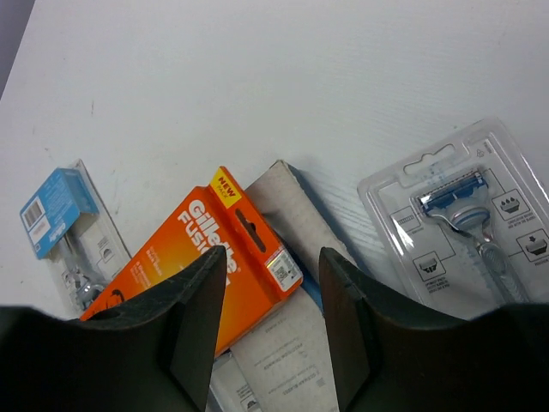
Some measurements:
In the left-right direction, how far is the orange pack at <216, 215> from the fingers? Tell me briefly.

Roughly 35 mm left.

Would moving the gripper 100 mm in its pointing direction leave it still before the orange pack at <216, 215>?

Nope.

